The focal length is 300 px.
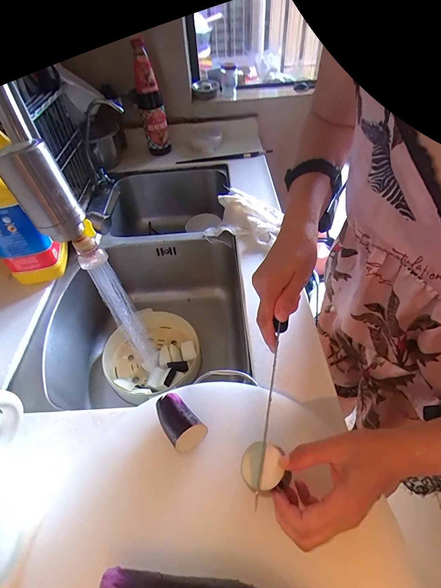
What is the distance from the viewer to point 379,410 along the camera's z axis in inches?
18.89

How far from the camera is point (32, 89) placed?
60.0cm

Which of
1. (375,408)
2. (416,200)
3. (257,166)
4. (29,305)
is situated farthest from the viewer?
(257,166)

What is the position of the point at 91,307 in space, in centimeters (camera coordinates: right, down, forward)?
(-28.0, 2.8, 66.0)

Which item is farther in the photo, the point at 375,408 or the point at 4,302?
the point at 4,302

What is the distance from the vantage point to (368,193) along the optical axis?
29.2 cm

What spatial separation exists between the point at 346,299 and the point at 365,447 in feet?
0.61

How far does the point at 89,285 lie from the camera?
639mm

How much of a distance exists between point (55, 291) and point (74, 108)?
0.41 metres

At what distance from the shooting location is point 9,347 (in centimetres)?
50.0

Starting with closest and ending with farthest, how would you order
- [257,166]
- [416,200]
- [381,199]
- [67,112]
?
[416,200]
[381,199]
[67,112]
[257,166]

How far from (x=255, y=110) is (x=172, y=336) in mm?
682

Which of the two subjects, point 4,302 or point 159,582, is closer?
point 159,582

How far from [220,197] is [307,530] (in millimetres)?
622

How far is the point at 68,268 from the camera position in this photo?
0.60 meters

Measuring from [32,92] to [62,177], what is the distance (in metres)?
0.43

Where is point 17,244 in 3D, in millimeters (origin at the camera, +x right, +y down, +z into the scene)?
(-332, -82, 498)

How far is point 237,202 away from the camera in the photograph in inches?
26.33

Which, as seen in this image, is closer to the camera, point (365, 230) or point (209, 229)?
point (365, 230)

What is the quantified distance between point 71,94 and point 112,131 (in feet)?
0.42

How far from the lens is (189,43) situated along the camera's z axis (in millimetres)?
823

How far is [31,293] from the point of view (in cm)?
57.7

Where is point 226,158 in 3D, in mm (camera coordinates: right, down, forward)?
(17, -374, 838)
